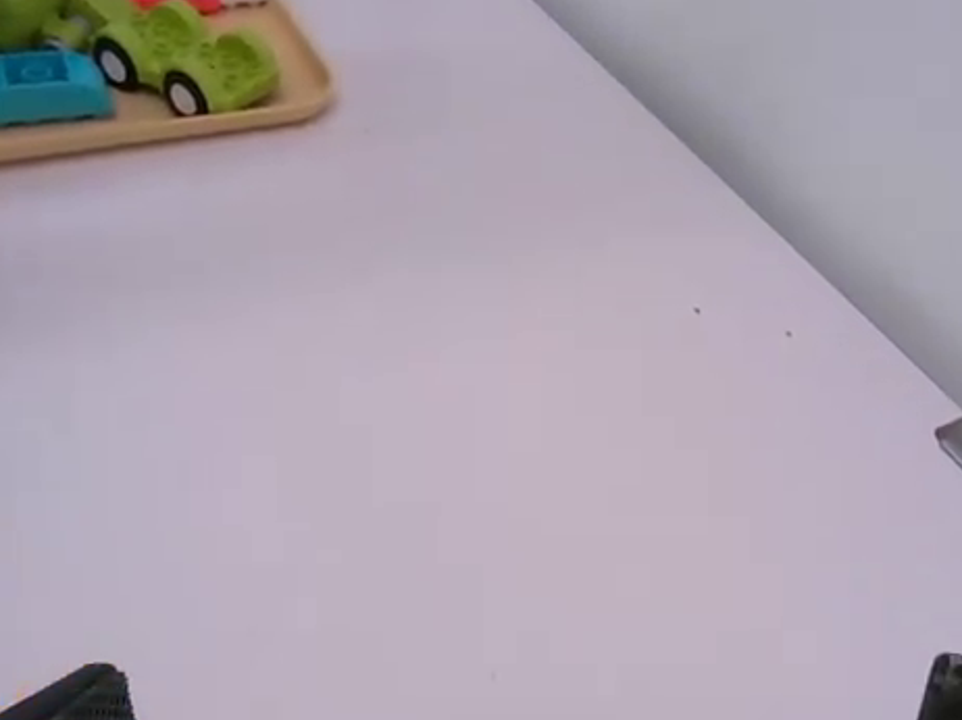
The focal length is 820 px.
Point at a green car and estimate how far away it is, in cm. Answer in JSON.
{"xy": [163, 48], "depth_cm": 44.1}
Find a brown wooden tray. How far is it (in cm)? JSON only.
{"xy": [144, 121], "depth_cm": 42.8}
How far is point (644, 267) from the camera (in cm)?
43.1
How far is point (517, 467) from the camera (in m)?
0.334
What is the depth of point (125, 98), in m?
0.448
